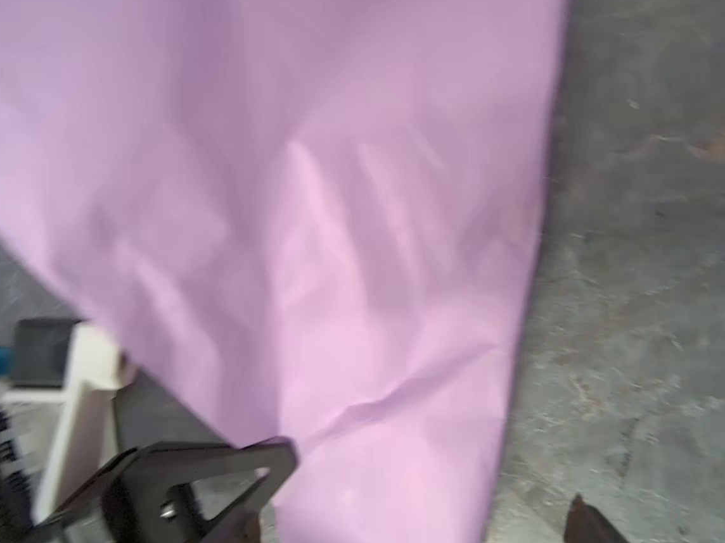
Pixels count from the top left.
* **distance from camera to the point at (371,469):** 236mm
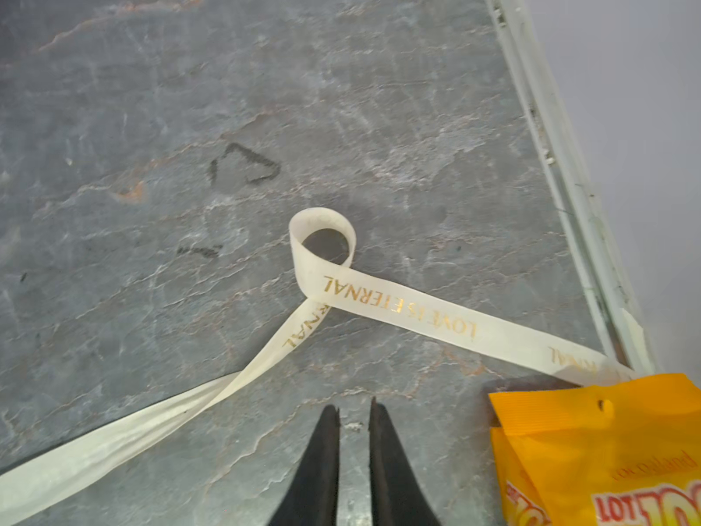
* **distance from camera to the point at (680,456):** 150mm
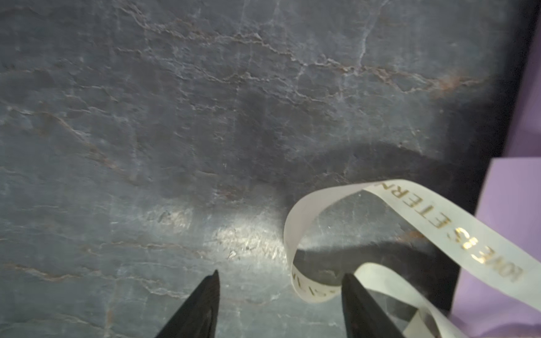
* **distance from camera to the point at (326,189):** 135mm
